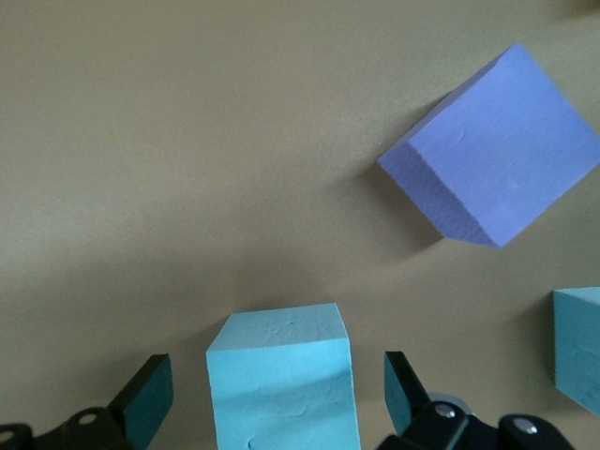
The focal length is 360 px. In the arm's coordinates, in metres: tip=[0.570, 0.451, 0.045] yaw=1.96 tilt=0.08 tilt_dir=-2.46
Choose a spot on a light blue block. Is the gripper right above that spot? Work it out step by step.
Light blue block: at (282, 384)
Where the gripper would land: (278, 358)
Offset right in the image ≈ 0.004 m
Offset up in the image ≈ -0.004 m
Image right, in the arm's axes = (cos(yaw), sin(yaw)) = (cos(1.96), sin(1.96)) = (-0.379, 0.925)
Image up, in the arm's axes = (-sin(yaw), cos(yaw)) = (-0.925, -0.379)
Move = offset right × image right + offset up × image up = 0.004 × (-0.379, 0.925) + (-0.004) × (-0.925, -0.379) = (0.002, 0.005) m
New position = tip + move = (0.570, 0.451) + (0.002, 0.005) = (0.572, 0.456) m
Length of the move = √(0.002² + 0.005²) = 0.005 m
Lined up (within 0.02 m)? 0.005 < 0.02, so yes
